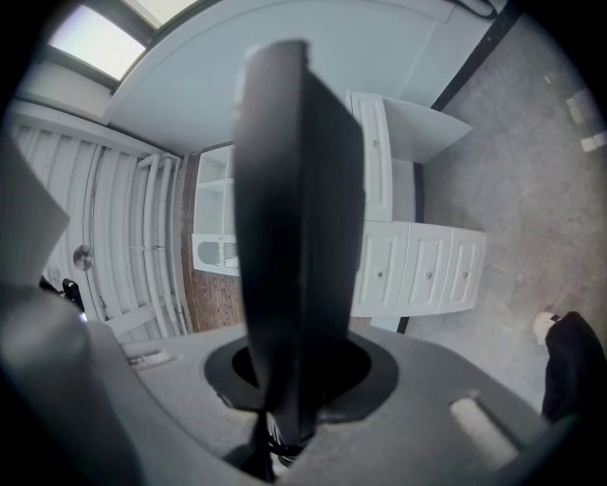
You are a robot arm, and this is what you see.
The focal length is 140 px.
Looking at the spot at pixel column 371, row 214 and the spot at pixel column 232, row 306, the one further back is the spot at pixel column 232, row 306.
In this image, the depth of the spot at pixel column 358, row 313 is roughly 51.5 cm.
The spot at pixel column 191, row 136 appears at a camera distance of 103.7 cm.
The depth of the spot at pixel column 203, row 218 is 108.1 cm.
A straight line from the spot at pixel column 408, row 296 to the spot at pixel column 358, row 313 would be 21.7 cm long.
